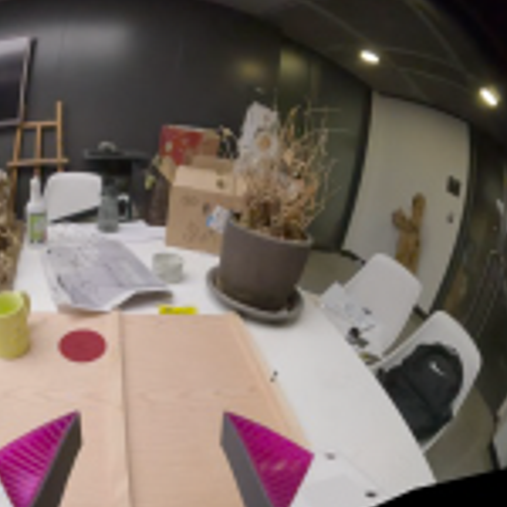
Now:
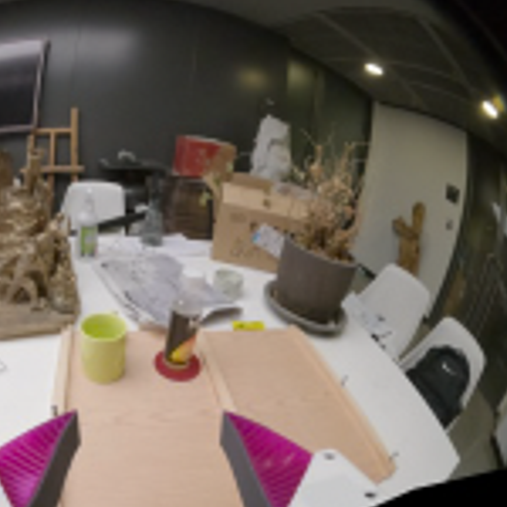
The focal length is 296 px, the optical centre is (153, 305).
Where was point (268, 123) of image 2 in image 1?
[255, 110]
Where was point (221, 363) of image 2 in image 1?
[127, 347]
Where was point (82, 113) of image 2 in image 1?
[67, 106]
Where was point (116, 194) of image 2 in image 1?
[94, 184]
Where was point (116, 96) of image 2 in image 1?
[101, 88]
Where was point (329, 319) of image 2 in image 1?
[282, 306]
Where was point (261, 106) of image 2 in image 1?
[251, 95]
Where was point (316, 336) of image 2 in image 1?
[259, 324]
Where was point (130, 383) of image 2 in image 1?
[30, 361]
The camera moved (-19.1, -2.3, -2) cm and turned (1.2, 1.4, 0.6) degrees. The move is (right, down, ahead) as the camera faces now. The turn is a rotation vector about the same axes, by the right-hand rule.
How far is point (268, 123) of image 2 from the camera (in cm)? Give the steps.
Same point in image 1: (255, 110)
Lens distortion: too large to triangulate
Depth ≈ 194.6 cm
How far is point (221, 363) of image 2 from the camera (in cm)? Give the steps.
Same point in image 1: (127, 347)
Lens distortion: small
With the camera's turn undone = (127, 347) rotated by (-1.2, -1.4, -0.6) degrees = (120, 354)
Parallax in x = 120 − 221 = -101 px
Pixels from centre = 120 − 153 = -33 px
Depth = (focal length × move right − pixels from centre × move ahead) ÷ parallax = (296 × (-19.1) − (-33) × (-2)) ÷ (-101) = (-5653.6 − 66) ÷ (-101) = -5719.6 ÷ (-101) = 56.6 cm
